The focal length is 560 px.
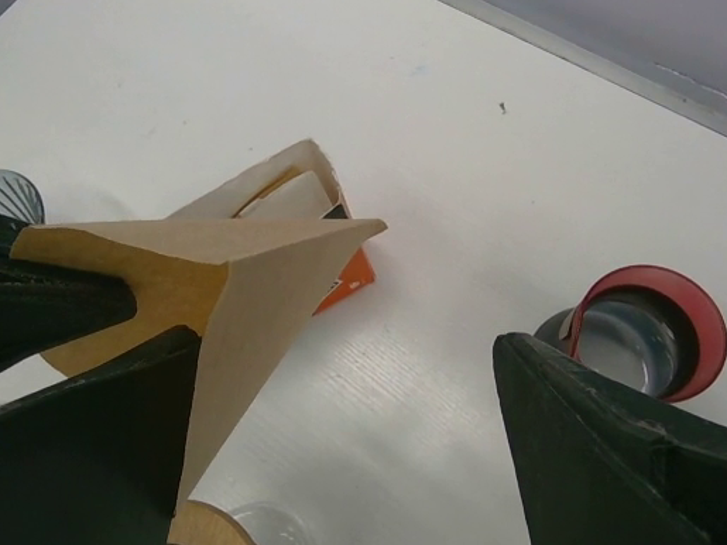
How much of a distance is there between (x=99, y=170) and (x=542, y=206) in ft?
1.323

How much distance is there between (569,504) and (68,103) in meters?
0.600

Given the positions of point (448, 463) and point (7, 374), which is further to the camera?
point (7, 374)

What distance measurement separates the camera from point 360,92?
0.508 m

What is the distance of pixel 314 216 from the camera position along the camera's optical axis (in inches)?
14.81

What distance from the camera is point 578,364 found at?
4.47 inches

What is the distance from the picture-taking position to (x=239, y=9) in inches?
22.09

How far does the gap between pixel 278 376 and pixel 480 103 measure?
29.1cm

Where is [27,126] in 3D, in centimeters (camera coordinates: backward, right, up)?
(-54.9, -33.8, 14.7)

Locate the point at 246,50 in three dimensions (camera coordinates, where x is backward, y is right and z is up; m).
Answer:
(-0.543, -0.116, 0.220)

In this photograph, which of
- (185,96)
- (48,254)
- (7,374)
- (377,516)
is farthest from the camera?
(185,96)

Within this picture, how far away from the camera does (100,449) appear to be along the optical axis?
90 millimetres

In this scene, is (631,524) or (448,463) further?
(448,463)

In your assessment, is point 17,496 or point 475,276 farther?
point 475,276

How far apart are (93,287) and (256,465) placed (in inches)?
12.30

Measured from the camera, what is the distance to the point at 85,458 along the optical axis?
3.32 inches

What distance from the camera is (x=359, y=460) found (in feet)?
1.322

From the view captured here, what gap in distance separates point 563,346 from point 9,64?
61.7 centimetres

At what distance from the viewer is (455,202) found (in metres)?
0.459

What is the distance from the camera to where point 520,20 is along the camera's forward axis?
20.24 inches

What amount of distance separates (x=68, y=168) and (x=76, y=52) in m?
0.140

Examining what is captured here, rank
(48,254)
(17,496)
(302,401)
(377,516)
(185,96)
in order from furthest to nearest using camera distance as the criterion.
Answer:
(185,96) > (302,401) > (377,516) > (48,254) > (17,496)

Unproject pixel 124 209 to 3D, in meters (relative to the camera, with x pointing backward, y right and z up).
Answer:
(-0.500, -0.217, 0.057)
